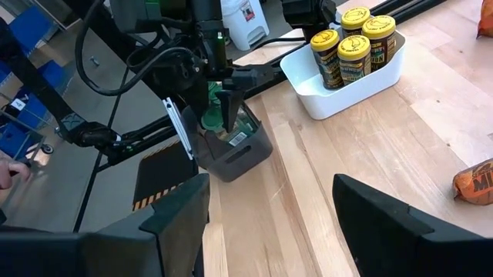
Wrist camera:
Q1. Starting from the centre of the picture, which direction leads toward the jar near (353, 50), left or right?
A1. right

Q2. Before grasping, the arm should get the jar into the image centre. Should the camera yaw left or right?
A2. right

